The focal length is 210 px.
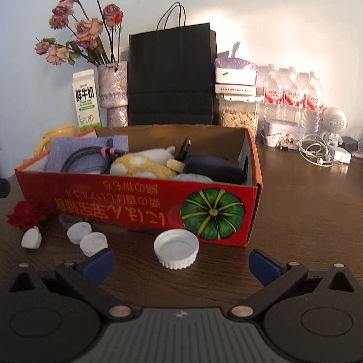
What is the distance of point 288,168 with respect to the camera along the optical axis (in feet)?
1.22

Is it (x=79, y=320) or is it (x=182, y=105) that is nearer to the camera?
(x=79, y=320)

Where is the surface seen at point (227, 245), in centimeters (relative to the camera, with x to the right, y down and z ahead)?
(4.7, 6.4, 19.9)

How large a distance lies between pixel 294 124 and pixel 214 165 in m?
0.39

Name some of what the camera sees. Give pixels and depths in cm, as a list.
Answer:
- yellow plush toy (137, 165): 25.3 cm
- large white cap (176, 248): 17.9 cm
- seed jar (237, 117): 50.5 cm
- dark pouch (215, 168): 22.5 cm
- red cardboard box (137, 207): 20.1 cm

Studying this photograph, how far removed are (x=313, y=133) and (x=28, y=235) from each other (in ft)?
2.28

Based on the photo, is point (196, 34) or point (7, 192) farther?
point (196, 34)

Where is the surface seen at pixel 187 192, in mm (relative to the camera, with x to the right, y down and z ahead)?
(5, 9, 178)

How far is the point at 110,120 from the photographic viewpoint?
2.100 ft

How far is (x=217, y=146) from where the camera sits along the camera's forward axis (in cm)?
38.1

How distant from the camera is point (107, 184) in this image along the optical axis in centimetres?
19.5

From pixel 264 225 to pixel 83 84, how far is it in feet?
2.04

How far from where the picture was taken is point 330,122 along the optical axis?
467 mm

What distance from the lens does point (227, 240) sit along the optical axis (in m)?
0.19

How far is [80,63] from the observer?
26.97 inches

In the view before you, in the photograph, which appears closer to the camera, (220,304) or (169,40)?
(220,304)

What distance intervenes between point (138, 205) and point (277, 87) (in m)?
0.53

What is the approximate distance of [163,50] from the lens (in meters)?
0.49
